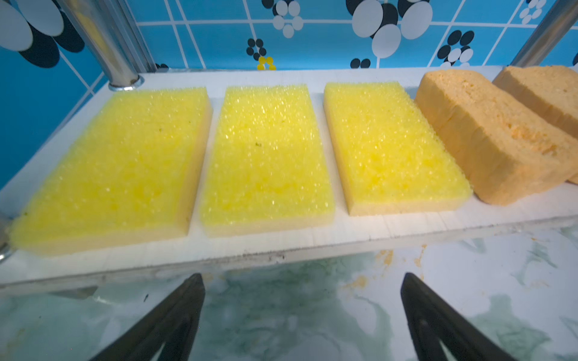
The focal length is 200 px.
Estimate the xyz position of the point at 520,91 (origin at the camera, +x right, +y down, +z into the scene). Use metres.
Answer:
(0.182, -0.059, 0.168)

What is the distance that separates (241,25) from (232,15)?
20mm

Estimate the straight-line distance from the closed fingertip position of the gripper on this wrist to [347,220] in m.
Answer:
0.04

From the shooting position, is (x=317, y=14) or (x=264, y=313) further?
(x=317, y=14)

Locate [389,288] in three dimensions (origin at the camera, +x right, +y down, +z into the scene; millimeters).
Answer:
(68, 89, 157)

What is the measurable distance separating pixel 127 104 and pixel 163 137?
0.05 metres

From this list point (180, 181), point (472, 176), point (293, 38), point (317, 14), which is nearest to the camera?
point (180, 181)

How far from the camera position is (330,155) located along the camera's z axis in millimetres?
151

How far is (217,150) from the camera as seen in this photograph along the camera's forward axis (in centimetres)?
12.0

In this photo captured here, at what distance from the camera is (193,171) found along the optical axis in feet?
0.38

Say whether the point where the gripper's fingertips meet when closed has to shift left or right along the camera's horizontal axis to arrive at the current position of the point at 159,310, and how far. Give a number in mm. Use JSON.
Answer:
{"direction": "left", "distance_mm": 48}

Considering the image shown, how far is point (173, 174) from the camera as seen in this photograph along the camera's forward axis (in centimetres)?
10.9

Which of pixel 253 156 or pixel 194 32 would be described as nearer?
pixel 253 156

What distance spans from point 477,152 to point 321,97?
13.2 cm

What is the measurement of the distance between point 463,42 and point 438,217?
17.78 inches

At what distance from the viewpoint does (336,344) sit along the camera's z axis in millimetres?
135

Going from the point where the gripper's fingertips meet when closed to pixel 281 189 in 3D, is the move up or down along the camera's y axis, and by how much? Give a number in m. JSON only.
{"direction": "up", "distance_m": 0.040}

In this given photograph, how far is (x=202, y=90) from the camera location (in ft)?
0.53

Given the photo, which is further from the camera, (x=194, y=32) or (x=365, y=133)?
(x=194, y=32)

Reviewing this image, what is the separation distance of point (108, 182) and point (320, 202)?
109 millimetres

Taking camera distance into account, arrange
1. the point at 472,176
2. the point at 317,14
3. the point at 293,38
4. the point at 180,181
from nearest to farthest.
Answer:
the point at 180,181, the point at 472,176, the point at 317,14, the point at 293,38

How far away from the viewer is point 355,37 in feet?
1.28

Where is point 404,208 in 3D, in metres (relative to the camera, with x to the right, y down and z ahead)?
(0.060, 0.023, 0.120)

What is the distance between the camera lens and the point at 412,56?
418 mm

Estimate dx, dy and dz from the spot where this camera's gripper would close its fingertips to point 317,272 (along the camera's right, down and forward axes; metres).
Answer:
(0.014, 0.029, 0.069)

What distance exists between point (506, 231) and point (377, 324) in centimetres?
10.3

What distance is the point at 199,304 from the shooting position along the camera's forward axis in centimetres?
9.3
